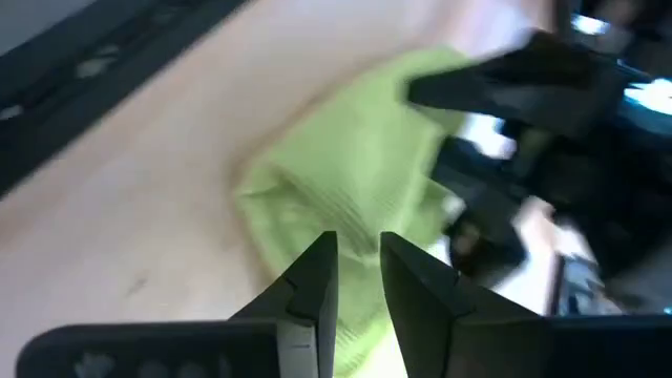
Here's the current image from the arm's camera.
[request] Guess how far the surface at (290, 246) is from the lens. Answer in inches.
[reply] 5.0
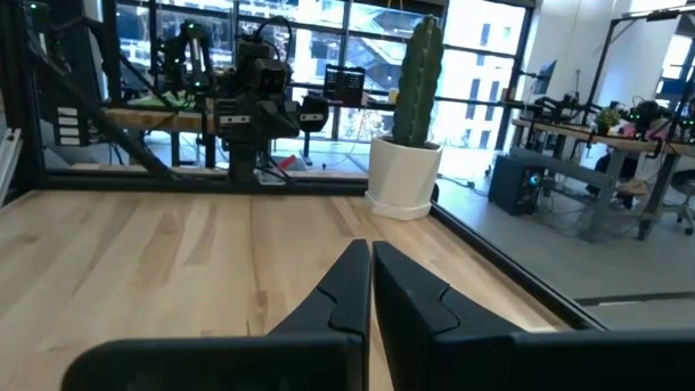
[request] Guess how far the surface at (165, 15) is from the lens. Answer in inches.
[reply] 131.9
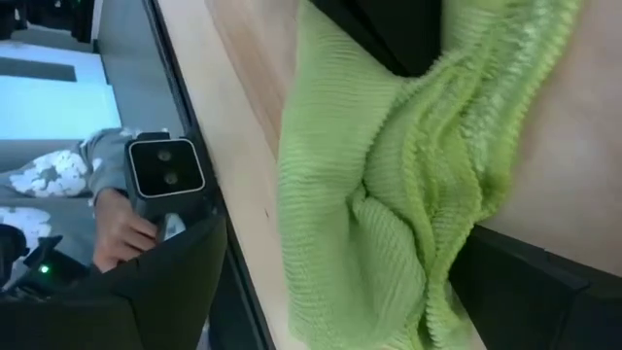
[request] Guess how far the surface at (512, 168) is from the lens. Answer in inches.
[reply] 3.4
